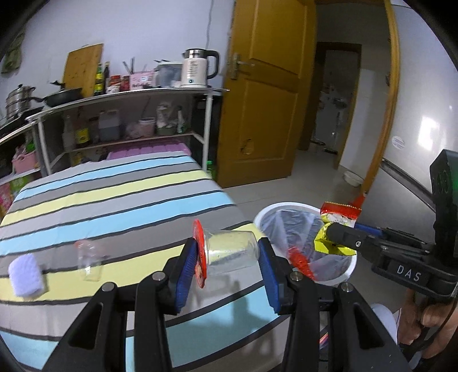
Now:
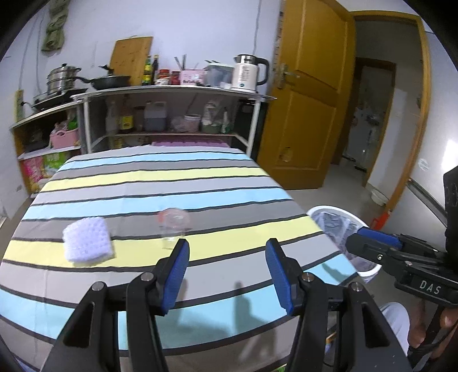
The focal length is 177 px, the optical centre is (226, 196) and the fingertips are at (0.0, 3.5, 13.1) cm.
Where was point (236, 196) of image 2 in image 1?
[165, 210]
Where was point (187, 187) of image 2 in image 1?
[115, 206]
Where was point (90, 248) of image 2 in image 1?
[25, 285]
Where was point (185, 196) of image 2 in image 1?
[112, 217]
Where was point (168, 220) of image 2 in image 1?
[82, 251]
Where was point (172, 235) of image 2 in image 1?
[88, 266]
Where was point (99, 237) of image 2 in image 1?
[30, 274]
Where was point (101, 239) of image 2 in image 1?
[32, 276]
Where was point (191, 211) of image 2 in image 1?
[114, 234]
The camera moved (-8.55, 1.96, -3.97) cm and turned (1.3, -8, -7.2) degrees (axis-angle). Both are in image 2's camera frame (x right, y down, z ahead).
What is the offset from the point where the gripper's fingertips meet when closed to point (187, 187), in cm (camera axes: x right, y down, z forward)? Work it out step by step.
Same point in image 1: (115, 206)
Lens distortion: too large to triangulate
Estimated depth ≈ 33.7 cm
Right of the camera ≈ -7.6 cm
Down from the camera ≈ -1.7 cm
From the fingertips = (right, down, depth) − fingertips = (-7.6, -1.7, 33.7) − (0.0, 3.5, 13.1) = (-7.6, -5.2, 20.6) cm
Between the fingers? no
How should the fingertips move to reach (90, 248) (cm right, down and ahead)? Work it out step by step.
Same point in image 1: (25, 285)
Lens distortion: too large to triangulate
Estimated depth ≈ 15.0 cm
Right of the camera ≈ -15.5 cm
Down from the camera ≈ 5.9 cm
From the fingertips = (right, down, depth) − fingertips = (-15.5, 5.9, 15.0) − (0.0, 3.5, 13.1) = (-15.5, 2.4, 1.9) cm
Between the fingers? no
